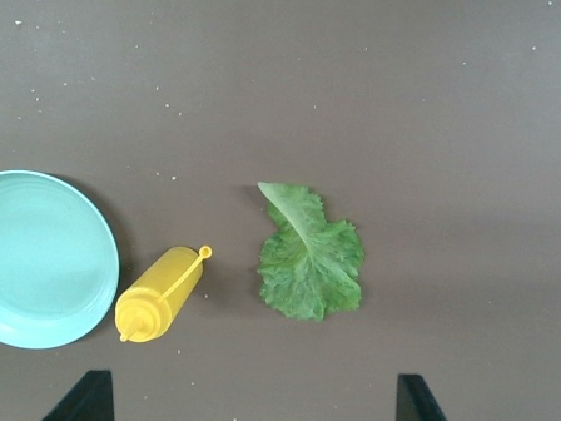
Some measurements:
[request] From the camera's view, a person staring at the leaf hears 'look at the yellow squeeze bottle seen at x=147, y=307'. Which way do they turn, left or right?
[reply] left
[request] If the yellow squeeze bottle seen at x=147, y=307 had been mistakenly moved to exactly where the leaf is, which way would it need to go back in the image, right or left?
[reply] left
